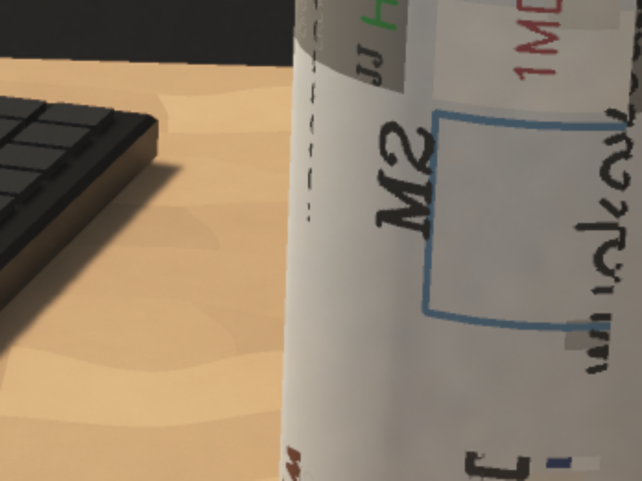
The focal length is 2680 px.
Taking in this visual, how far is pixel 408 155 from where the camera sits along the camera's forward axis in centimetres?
38.6

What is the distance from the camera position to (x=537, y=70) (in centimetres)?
37.5

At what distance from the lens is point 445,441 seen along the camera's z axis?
39.8 cm

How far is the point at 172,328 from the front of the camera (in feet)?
2.015

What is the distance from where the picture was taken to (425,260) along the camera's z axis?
1.279ft

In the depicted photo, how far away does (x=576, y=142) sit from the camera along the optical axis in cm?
37.9

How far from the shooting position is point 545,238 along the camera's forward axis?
384 millimetres

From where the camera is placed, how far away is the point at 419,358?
39.5cm

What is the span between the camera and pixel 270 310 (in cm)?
62.7
